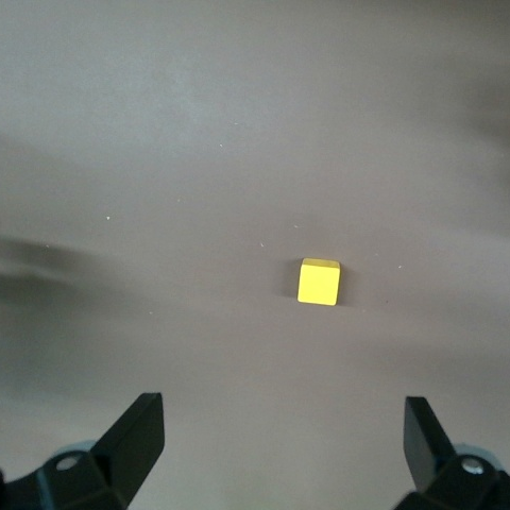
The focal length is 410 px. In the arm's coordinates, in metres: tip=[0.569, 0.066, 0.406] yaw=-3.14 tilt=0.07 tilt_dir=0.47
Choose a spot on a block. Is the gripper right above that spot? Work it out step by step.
Block: pixel (320, 281)
Where the gripper would land: (322, 256)
Offset right in the image ≈ -0.002 m
Offset up in the image ≈ -0.025 m
Image right, in the arm's axes = (cos(yaw), sin(yaw)) = (cos(-3.14), sin(-3.14)) = (-1.000, -0.002)
Image up, in the arm's axes = (-sin(yaw), cos(yaw)) = (0.002, -1.000)
Move = offset right × image right + offset up × image up = -0.002 × (-1.000, -0.002) + (-0.025) × (0.002, -1.000) = (0.002, 0.025) m
Target = tip + move = (0.569, 0.066) + (0.002, 0.025) = (0.571, 0.091) m
Length of the move = √(0.002² + 0.025²) = 0.025 m
Lined up (within 0.02 m)? 0.025 ≥ 0.02, so no
